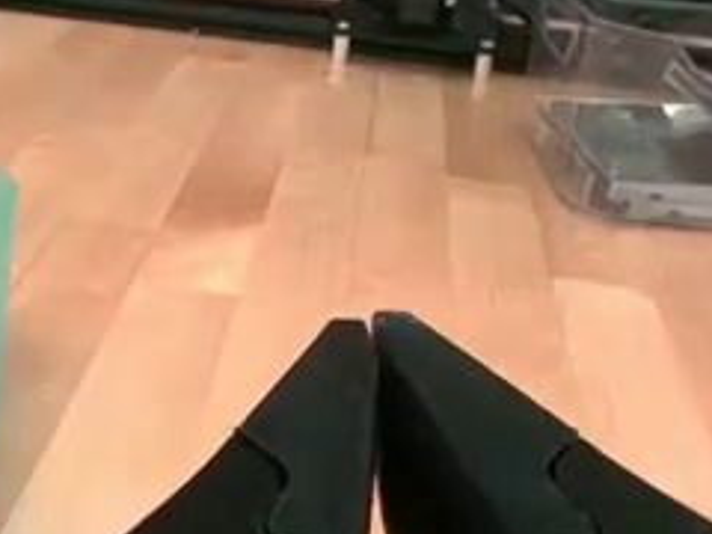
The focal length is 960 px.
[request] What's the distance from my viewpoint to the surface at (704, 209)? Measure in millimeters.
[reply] about 555 millimeters
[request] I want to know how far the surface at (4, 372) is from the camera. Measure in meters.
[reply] about 0.362 meters
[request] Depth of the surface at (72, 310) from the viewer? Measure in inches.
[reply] about 15.8 inches
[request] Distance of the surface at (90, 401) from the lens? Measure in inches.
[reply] about 14.0 inches
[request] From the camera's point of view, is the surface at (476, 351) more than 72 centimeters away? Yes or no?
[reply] no
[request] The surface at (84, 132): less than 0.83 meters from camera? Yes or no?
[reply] yes
